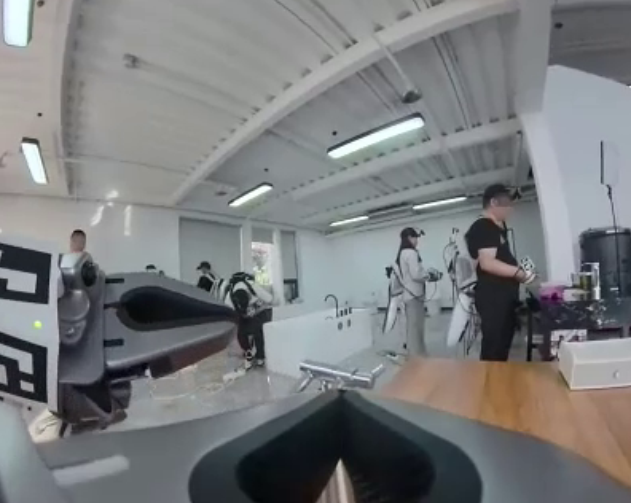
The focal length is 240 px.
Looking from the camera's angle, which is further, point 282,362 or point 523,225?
point 523,225

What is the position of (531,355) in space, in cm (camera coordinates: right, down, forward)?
(190.0, 91.4, 150.7)

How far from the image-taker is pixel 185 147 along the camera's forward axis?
307.9 cm

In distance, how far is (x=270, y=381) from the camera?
8.508 ft

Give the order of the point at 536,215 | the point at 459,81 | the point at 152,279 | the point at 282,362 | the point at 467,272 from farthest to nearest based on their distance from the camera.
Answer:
the point at 536,215, the point at 282,362, the point at 459,81, the point at 467,272, the point at 152,279

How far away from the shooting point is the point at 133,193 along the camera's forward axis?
4.11 meters

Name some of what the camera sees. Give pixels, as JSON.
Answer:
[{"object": "table", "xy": [591, 314]}]

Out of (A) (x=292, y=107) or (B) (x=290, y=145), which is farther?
(B) (x=290, y=145)

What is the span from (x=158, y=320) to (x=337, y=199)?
16.777 ft

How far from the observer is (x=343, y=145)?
108.02 inches

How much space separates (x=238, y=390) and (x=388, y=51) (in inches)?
136.93

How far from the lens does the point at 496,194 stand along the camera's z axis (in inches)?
53.77

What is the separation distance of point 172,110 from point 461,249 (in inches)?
124.40

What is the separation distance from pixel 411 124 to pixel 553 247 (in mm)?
1965

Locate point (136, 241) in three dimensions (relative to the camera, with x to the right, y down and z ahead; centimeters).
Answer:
(-344.5, -24.0, 415.5)

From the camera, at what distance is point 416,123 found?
222.3 cm

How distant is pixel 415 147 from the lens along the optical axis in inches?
129.24

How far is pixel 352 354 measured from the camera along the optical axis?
3.15 m
